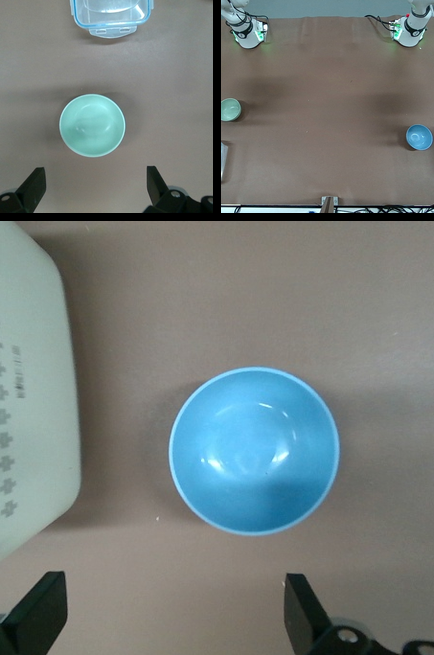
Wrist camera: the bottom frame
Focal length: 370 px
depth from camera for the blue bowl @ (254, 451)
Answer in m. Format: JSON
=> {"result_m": 0.333}
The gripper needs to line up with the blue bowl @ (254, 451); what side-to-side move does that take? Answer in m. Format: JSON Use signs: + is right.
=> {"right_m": 0.060}
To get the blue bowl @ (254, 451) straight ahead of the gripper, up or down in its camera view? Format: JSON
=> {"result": "up"}
